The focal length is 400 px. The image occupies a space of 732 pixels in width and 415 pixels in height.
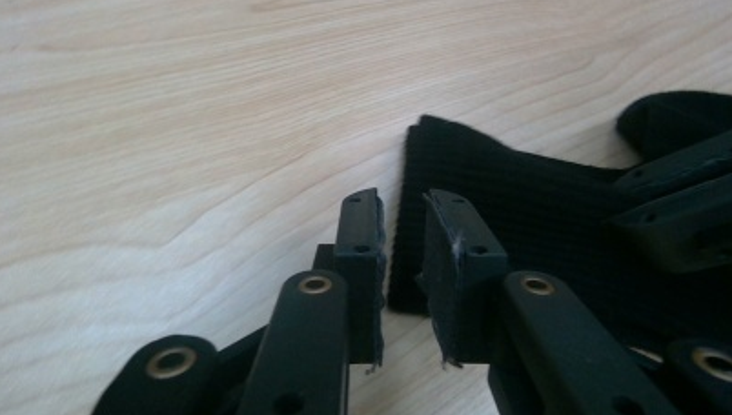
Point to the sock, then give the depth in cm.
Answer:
(528, 212), 12.9 cm

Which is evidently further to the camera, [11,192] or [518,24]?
[518,24]

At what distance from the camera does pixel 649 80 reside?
201 millimetres

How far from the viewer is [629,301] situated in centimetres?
11.9

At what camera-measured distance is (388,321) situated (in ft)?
0.38

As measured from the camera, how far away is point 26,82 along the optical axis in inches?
6.07

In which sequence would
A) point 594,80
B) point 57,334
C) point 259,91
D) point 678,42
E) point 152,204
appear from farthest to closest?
1. point 678,42
2. point 594,80
3. point 259,91
4. point 152,204
5. point 57,334

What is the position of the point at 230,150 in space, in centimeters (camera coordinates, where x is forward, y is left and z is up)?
(14.9, 5.2, 2.2)

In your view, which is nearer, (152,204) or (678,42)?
(152,204)

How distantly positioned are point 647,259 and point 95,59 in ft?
0.72

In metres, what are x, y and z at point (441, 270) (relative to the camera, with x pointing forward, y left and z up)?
(0.082, -0.016, -0.013)

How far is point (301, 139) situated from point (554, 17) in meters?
0.17

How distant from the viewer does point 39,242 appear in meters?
0.12

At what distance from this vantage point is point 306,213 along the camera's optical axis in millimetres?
140

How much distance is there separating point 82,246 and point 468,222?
12.0 cm

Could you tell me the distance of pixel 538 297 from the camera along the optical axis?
6.5cm

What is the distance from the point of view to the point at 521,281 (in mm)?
69

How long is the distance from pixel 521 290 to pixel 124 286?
0.375ft
